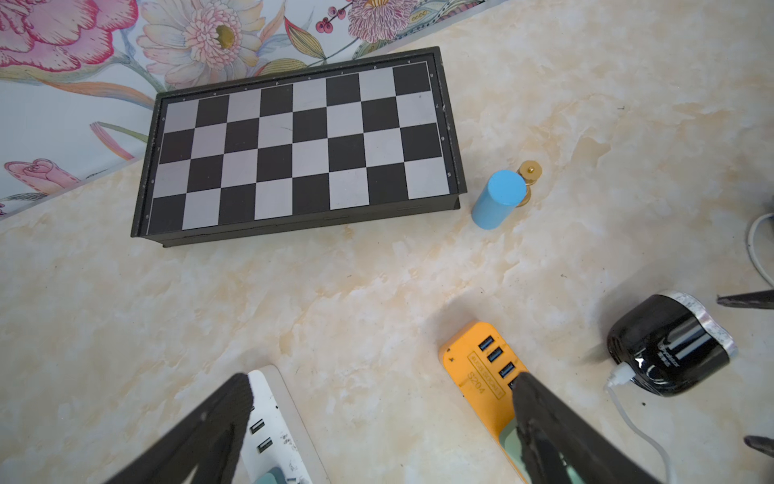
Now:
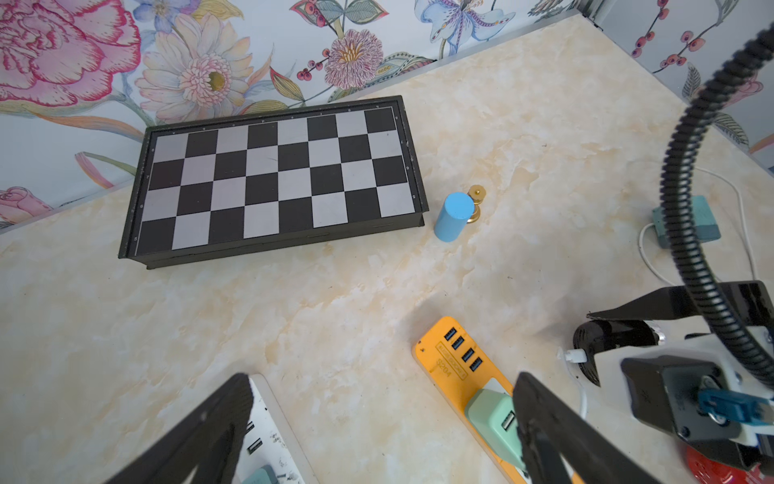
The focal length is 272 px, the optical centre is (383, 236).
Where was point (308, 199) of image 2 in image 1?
[326, 175]
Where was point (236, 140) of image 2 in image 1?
[248, 107]
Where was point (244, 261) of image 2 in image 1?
[258, 243]
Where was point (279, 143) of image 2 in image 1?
[295, 109]
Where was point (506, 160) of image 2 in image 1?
[568, 127]
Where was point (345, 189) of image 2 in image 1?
[367, 164]
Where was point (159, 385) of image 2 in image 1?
[175, 367]
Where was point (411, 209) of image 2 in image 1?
[445, 190]
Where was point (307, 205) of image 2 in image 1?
[324, 182]
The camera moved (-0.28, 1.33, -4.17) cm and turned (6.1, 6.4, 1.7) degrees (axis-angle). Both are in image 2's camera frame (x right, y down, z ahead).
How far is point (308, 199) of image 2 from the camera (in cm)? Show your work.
Same point in image 1: (326, 175)
Lens distortion: small
With the camera's turn undone = (326, 175) rotated by (-6.1, -6.4, -1.7) degrees = (293, 206)
Disparity in x = 293 - 308 = -15 px
Pixels from centre = 293 - 383 = -90 px
Depth = (focal length · move right - pixels from centre · move ahead) / disparity = (272 · (-0.28) - (-90) · (-4.17)) / (-15) = (-76.16 - 375.3) / (-15) = -451.46 / (-15) = 30.1 cm
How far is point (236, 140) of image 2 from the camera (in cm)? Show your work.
Same point in image 1: (248, 107)
Lens distortion: small, but non-square pixels can throw off triangulation
Depth ≈ 32.2 cm
